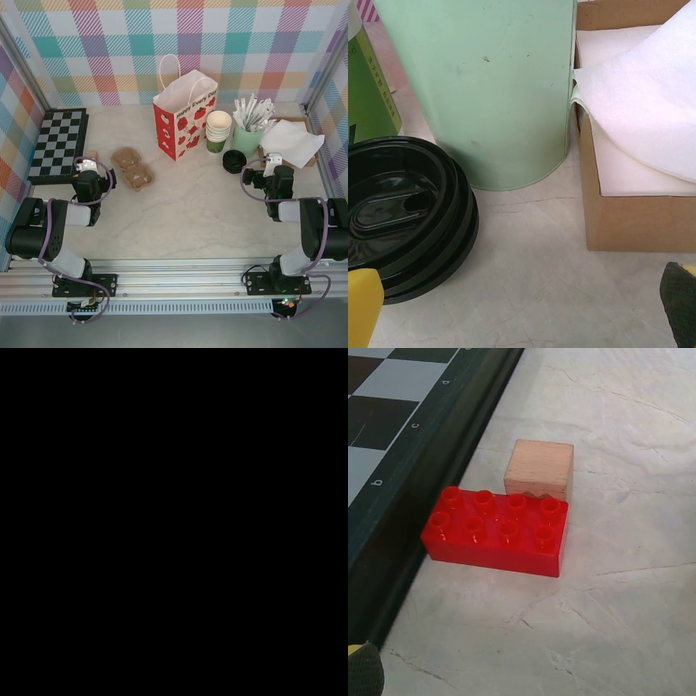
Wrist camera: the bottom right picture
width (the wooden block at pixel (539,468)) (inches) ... 1.2
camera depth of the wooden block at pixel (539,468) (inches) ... 6.9
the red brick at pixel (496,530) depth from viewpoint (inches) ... 6.6
